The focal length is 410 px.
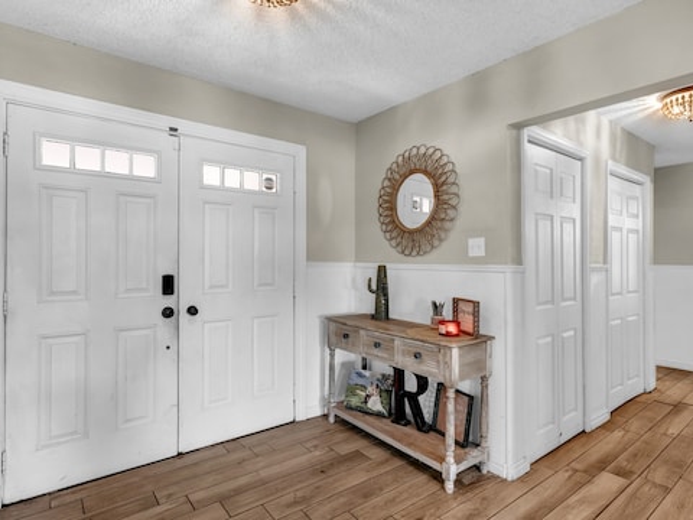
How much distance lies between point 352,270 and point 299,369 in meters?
0.91

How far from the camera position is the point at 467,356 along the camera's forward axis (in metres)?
2.26

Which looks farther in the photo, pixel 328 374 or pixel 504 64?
pixel 328 374

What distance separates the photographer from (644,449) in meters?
2.69

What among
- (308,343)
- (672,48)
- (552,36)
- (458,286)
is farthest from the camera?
(308,343)

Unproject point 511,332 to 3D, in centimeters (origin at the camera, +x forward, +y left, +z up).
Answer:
(235, -95, -42)

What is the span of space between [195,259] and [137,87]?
1077 millimetres

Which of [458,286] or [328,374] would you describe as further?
[328,374]

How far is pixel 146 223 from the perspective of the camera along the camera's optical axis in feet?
8.04

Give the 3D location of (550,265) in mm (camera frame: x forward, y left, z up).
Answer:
(2685, -1344, -33)

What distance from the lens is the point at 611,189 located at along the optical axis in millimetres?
3418

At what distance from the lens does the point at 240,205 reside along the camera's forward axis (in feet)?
9.20

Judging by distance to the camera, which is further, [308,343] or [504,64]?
[308,343]

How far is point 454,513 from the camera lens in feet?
6.62

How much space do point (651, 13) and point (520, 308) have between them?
5.04ft

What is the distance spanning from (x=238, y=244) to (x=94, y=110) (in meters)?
1.12

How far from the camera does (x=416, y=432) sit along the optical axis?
104 inches

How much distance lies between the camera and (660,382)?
417 centimetres

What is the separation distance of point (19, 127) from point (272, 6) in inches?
56.3

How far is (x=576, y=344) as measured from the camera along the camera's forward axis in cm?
293

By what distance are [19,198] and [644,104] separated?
13.3ft

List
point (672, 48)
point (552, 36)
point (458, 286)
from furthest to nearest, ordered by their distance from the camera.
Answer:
1. point (458, 286)
2. point (552, 36)
3. point (672, 48)

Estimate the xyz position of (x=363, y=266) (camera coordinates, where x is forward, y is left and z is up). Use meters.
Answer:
(3.38, -0.14, -0.05)
